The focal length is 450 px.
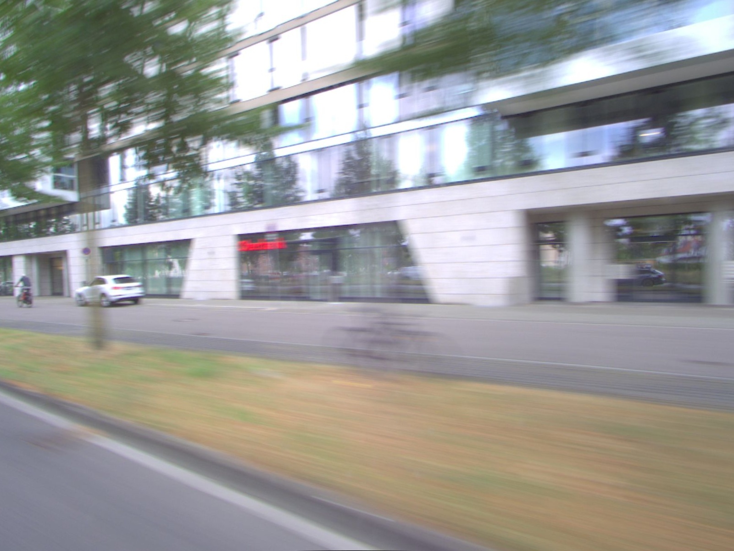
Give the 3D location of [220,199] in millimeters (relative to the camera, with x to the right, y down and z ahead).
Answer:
(-8431, -4226, 25680)

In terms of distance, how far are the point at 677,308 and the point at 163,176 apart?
1572 cm

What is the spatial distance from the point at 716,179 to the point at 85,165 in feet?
55.0

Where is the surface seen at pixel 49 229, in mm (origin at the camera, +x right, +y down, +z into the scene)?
(-26362, -3668, 36573)

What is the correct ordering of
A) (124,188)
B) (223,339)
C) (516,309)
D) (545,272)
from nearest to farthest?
(223,339), (516,309), (545,272), (124,188)

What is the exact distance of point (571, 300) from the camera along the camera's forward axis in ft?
59.3

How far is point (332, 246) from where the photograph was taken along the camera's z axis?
2437cm

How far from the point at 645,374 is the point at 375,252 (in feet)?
14.0

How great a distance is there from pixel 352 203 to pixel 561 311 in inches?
398

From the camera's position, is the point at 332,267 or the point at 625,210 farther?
the point at 332,267

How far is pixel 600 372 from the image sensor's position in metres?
6.82

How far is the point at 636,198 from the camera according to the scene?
15.1 meters

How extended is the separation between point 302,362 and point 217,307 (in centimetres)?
1432

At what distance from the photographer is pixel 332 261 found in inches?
851

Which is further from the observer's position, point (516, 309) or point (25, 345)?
point (516, 309)

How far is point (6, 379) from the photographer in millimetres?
6451

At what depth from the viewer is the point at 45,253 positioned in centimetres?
4020

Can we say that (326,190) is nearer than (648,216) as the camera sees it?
No

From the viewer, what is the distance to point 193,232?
87.3ft

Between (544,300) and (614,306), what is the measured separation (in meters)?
3.16

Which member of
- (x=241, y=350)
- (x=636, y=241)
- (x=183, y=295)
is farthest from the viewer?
(x=183, y=295)

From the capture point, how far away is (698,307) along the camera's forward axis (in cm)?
1502

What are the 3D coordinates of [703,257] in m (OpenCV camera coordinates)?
(12.92, -0.65, 17.78)
